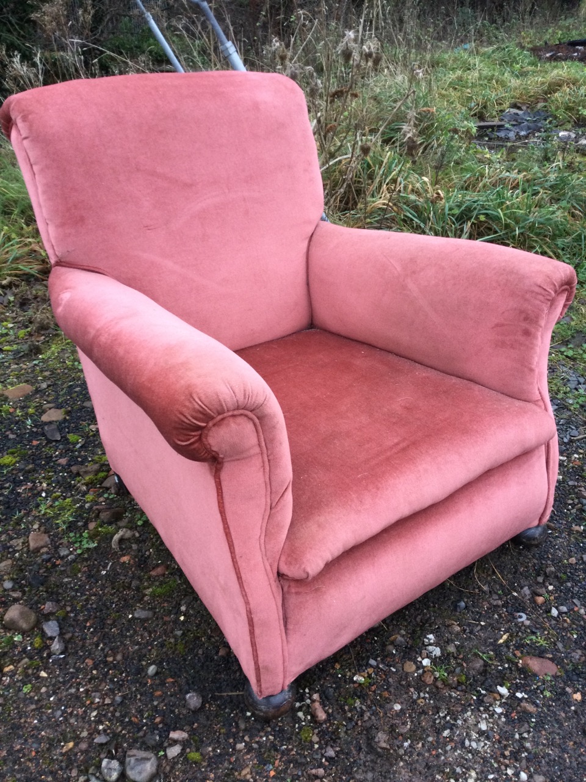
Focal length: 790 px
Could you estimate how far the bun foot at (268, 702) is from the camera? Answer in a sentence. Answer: The z-distance from the camera to the bun foot at (268, 702) is 141.2 centimetres.
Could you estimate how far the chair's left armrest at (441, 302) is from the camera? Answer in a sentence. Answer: The z-distance from the camera to the chair's left armrest at (441, 302) is 165.8 centimetres.
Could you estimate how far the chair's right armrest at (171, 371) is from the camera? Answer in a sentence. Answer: The z-distance from the camera to the chair's right armrest at (171, 371) is 113.7 centimetres.
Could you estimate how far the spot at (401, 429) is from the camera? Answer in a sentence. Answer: The z-distance from the camera to the spot at (401, 429) is 147.3 centimetres.
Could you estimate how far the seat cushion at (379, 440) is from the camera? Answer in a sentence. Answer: The z-distance from the camera to the seat cushion at (379, 440) is 144.7 centimetres.
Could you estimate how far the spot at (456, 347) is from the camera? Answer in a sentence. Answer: The z-distance from the camera to the spot at (456, 347) is 165.3 centimetres.
